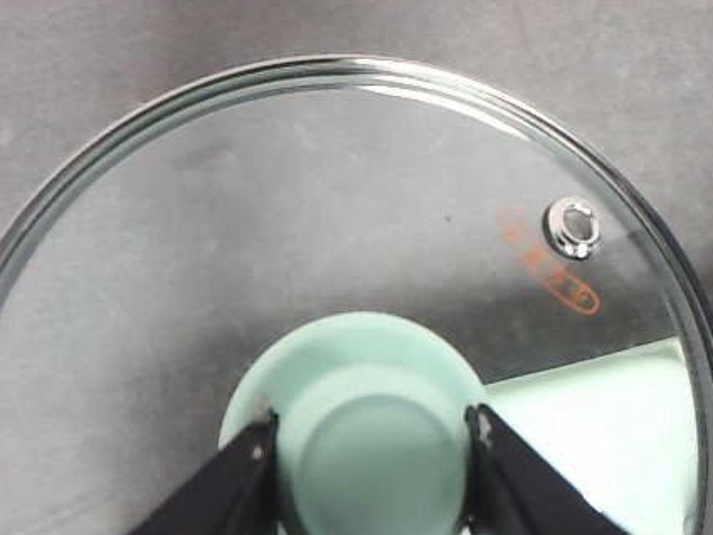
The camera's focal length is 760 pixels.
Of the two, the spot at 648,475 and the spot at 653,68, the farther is the spot at 653,68.
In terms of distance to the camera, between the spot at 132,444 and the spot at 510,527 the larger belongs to the spot at 132,444.
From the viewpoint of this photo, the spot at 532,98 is 40.9cm away.
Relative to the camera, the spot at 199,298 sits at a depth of 37.5cm.
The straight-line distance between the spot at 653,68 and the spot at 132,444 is 33.5cm.
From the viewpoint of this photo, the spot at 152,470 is 36.0cm away.
